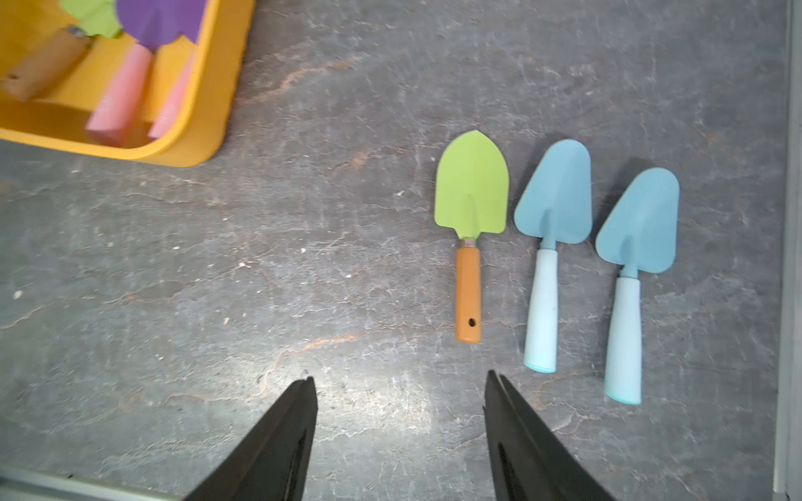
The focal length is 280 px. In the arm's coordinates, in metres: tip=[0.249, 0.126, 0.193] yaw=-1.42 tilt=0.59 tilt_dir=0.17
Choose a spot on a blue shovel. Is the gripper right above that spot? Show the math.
Blue shovel: at (636, 241)
Going straight down, the gripper lands at: (399, 323)
Gap right in the image ≈ 0.227 m
Gap up in the image ≈ 0.076 m
Image right, in the arm's axes = (cos(yaw), sin(yaw)) = (cos(-1.42), sin(-1.42)) = (0.150, -0.989)
Image up, in the arm's axes = (-sin(yaw), cos(yaw)) = (0.989, 0.150)
Move = gap right * image right + gap up * image up = 0.227 * (0.150, -0.989) + 0.076 * (0.989, 0.150) = (0.109, -0.213) m
Target = tip + move = (0.249, 0.126) + (0.109, -0.213) = (0.358, -0.087) m
Length of the move = sqrt(0.109^2 + (-0.213)^2) = 0.239 m
Lined up (within 0.02 m)? 0.239 >= 0.02, so no
